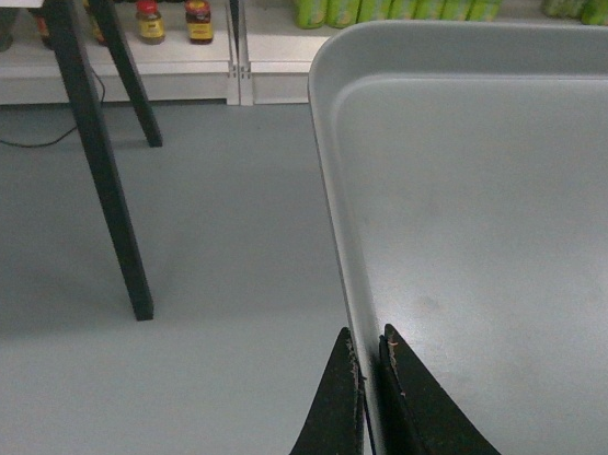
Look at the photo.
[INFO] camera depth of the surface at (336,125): 13.6 centimeters.
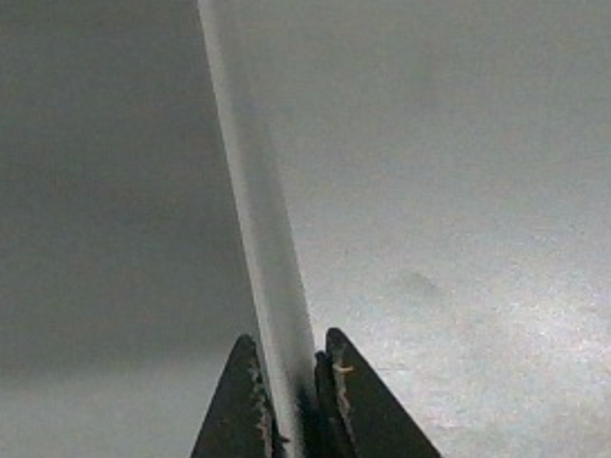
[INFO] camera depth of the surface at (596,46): 13.4 centimeters.
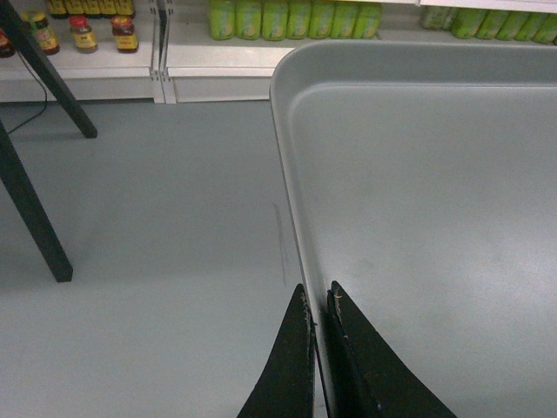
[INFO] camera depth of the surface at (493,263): 11.8 centimeters.
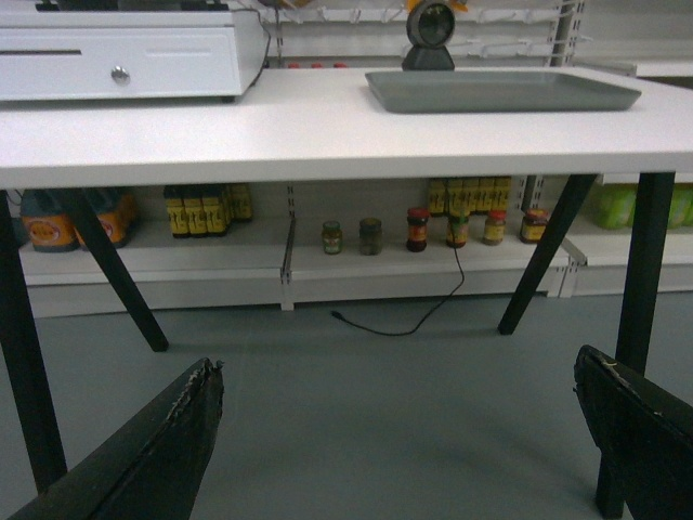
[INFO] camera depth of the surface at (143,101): 61.4 centimeters.
